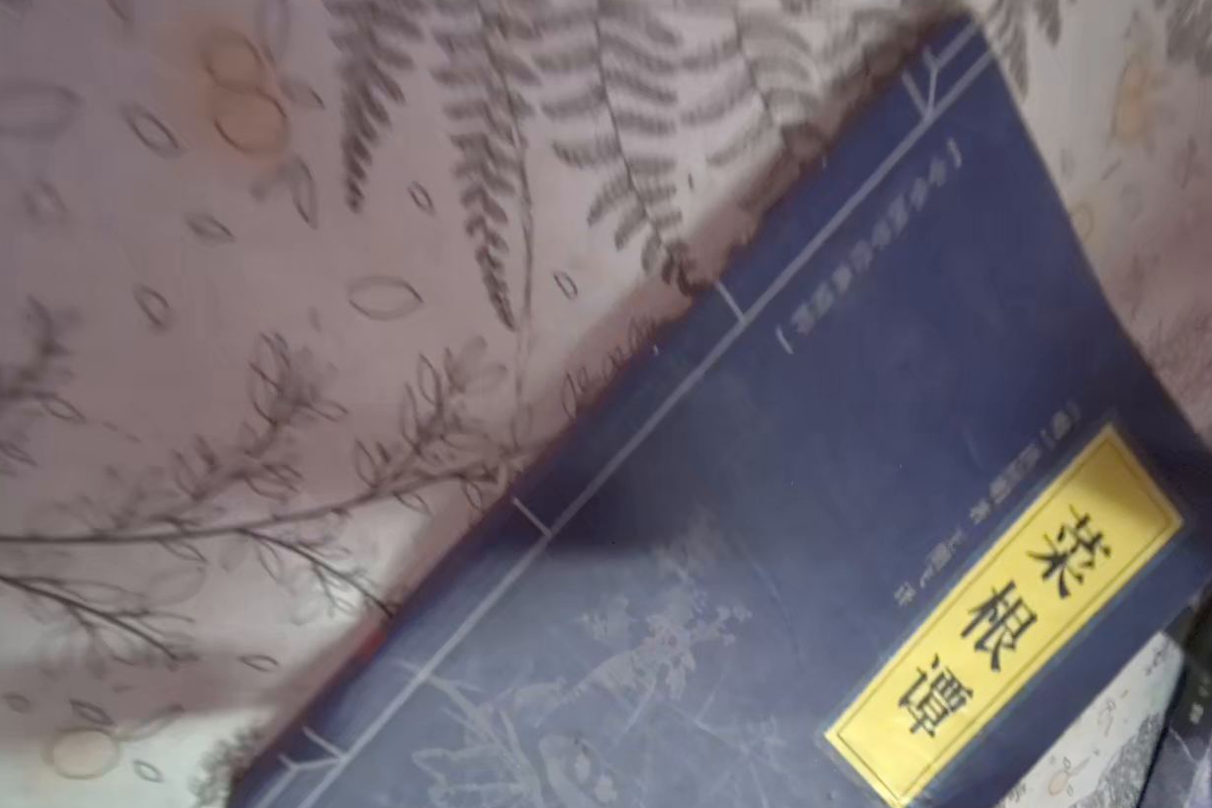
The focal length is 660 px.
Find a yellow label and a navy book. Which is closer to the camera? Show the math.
Yellow label: pixel (1101, 520), depth ≈ 17.1 cm
Navy book: pixel (771, 627), depth ≈ 14.5 cm
Comparison: 14.5 < 17.1
Closer to the camera: navy book
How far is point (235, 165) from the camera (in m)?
0.091
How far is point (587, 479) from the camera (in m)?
0.122
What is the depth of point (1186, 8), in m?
0.149
